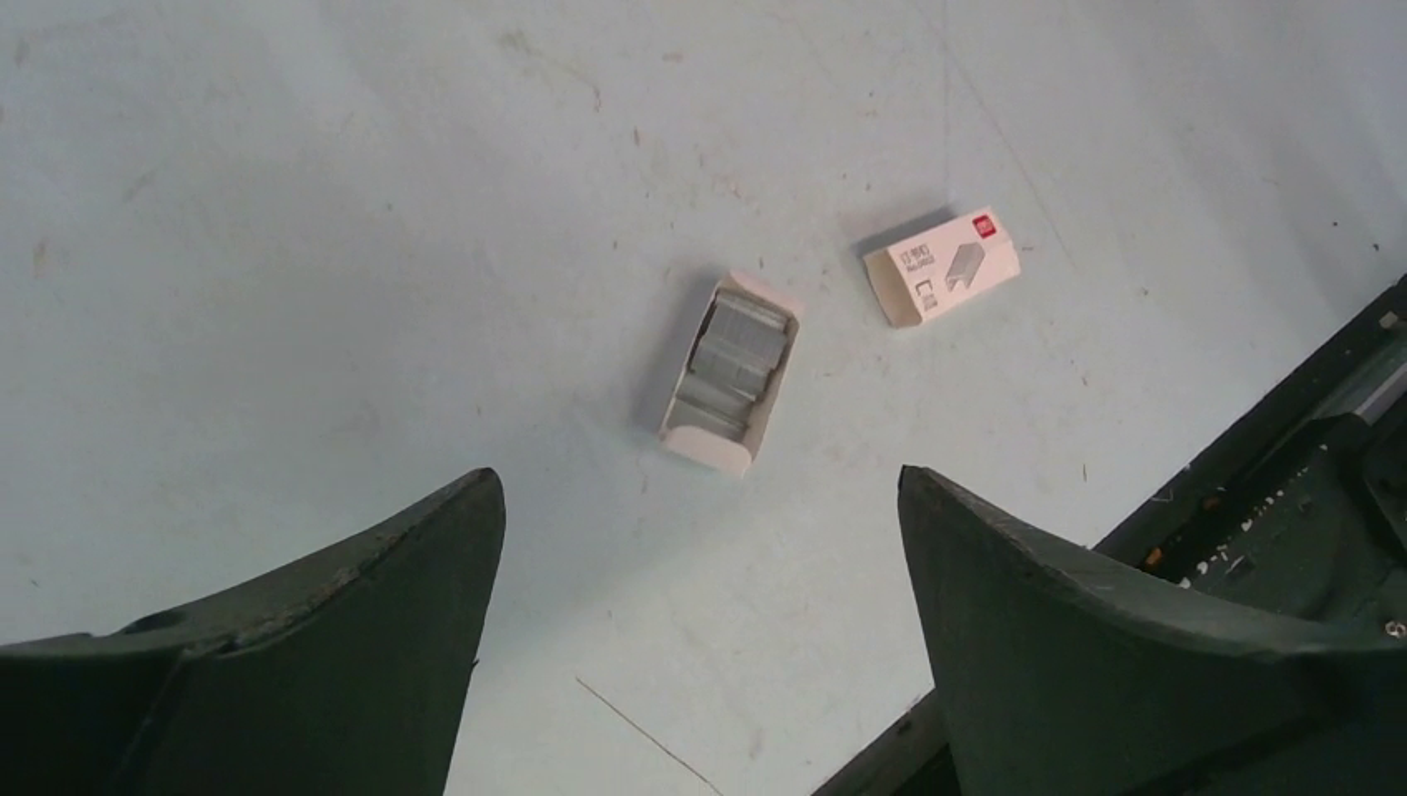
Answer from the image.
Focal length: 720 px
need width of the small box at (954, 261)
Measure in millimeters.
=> Around 29 millimeters.
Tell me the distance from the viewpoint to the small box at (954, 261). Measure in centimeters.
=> Around 26 centimeters.
